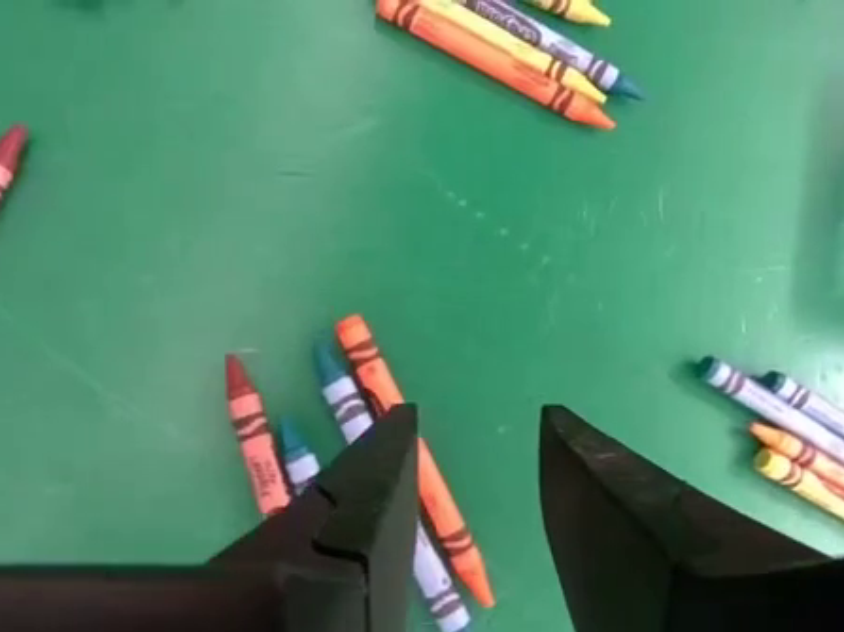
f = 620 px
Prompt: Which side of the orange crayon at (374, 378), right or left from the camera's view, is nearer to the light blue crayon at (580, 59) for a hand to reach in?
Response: right

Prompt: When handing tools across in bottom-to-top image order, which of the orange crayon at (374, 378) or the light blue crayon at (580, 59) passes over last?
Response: the light blue crayon

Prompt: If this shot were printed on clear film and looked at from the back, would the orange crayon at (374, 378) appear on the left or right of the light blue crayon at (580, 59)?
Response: right

